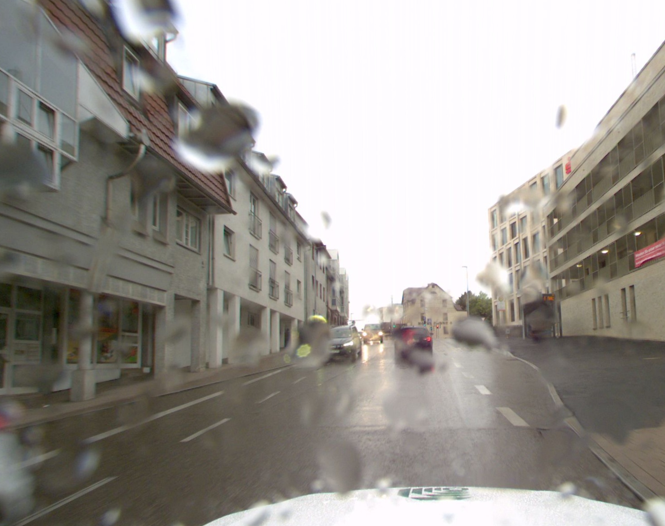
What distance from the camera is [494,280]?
6552cm

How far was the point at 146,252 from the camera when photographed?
14.5 metres

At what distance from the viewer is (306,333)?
34.7 m

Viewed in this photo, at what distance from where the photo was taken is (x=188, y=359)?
1986cm

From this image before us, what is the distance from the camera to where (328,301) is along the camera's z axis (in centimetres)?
4489

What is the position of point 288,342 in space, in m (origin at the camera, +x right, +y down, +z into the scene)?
(-3.18, 6.27, 35.32)

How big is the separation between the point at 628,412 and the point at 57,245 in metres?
12.3

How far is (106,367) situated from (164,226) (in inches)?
194

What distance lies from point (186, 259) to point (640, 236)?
25.5 metres

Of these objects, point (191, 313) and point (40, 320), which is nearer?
point (40, 320)

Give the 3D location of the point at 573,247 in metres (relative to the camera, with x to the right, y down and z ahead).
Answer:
(18.85, -1.34, 31.60)

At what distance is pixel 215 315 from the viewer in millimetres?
19090

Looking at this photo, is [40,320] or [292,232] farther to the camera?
[292,232]

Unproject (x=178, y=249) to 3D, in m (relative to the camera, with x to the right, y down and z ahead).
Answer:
(-5.05, -0.33, 16.74)

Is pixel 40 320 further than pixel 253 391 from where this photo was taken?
Yes

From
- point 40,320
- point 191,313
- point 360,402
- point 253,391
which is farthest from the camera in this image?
point 191,313

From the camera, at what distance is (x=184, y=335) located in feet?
64.7

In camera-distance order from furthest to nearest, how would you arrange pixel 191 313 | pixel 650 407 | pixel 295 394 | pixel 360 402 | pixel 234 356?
pixel 234 356, pixel 191 313, pixel 295 394, pixel 360 402, pixel 650 407

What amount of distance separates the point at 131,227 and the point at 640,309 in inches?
947

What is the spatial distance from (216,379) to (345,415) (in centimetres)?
855

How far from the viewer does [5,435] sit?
10.4ft

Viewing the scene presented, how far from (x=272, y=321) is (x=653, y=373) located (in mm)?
24955

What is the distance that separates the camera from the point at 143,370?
1742cm
